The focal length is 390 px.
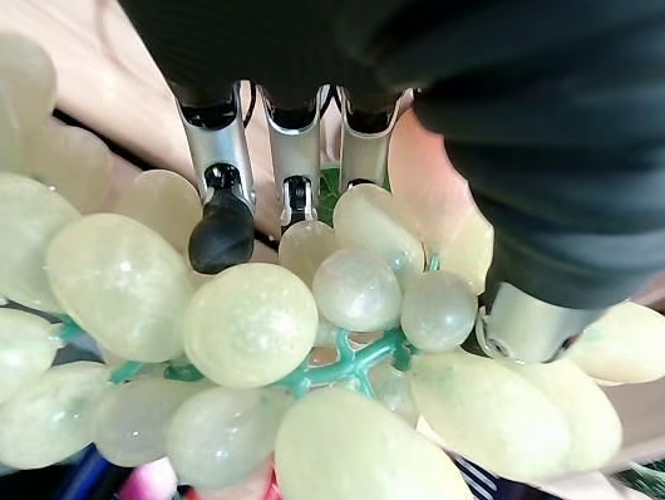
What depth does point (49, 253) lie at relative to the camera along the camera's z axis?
0.301 feet

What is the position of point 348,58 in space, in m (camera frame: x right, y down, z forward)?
(0.002, -0.031, 0.068)

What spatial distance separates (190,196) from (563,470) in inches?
5.12

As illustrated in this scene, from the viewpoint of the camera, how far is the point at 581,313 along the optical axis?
73 millimetres

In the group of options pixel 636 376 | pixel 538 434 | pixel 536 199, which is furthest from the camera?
pixel 636 376

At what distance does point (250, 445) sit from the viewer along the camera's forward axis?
0.280 ft

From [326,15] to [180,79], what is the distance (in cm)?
4.2

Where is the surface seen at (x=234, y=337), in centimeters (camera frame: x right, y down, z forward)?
(-2.0, 1.8, 7.8)

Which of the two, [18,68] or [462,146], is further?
[18,68]

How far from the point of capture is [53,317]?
104 millimetres

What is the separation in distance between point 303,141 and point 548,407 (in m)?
0.105

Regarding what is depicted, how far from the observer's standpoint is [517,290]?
0.077 m

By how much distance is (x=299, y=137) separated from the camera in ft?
0.441

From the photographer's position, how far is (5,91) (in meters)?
0.107

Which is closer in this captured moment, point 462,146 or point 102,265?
point 462,146

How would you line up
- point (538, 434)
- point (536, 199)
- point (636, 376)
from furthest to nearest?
point (636, 376) > point (538, 434) > point (536, 199)

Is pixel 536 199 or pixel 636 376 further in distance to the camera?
pixel 636 376

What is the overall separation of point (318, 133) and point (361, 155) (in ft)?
0.058

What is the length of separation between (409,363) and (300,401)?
3.0cm

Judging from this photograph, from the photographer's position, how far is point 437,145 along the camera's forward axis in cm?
10.6

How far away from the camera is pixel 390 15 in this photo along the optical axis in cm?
5.1

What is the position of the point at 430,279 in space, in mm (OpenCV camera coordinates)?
(23, 7, 94)

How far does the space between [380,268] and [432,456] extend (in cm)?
4.3
